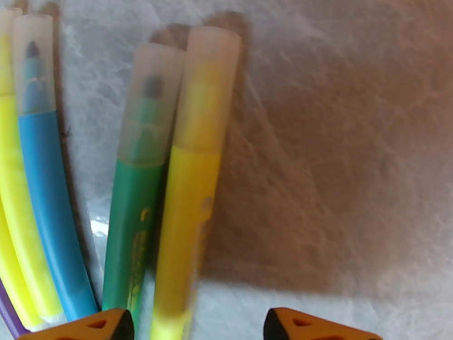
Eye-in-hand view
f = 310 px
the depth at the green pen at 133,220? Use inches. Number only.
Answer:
3.7
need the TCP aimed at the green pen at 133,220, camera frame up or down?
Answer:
up
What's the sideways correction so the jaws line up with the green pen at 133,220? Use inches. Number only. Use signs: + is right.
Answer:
-0.8
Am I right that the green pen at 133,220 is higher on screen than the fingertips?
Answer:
yes
